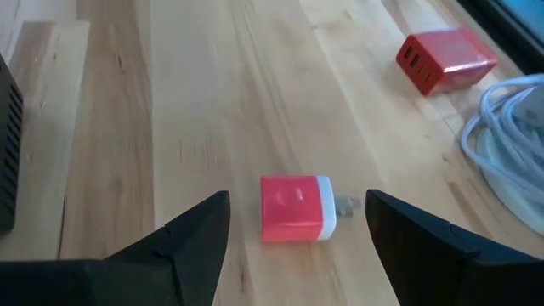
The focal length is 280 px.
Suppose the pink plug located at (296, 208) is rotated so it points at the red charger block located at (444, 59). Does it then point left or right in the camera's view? right
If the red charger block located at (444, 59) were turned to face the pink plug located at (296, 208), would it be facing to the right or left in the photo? left
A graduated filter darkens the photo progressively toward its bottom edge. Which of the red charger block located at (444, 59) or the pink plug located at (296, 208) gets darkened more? the pink plug
